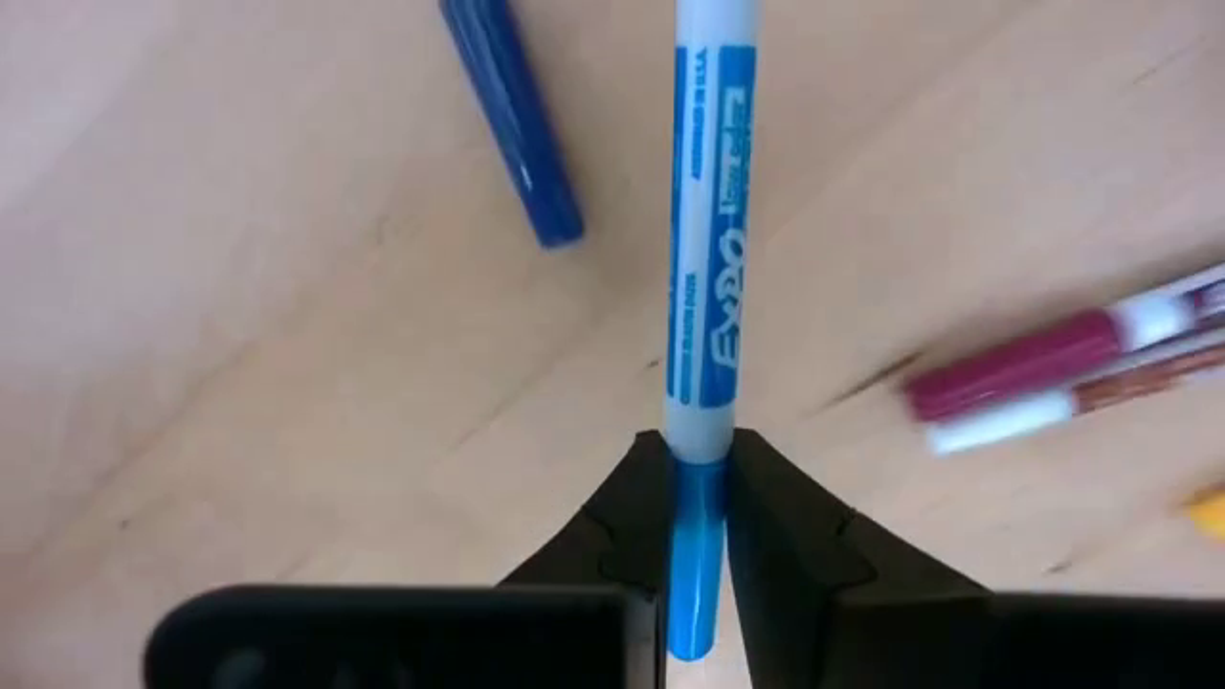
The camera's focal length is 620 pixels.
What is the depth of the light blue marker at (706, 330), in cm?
8.7
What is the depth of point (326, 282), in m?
0.129
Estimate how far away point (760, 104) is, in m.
0.121
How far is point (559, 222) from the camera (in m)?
0.119
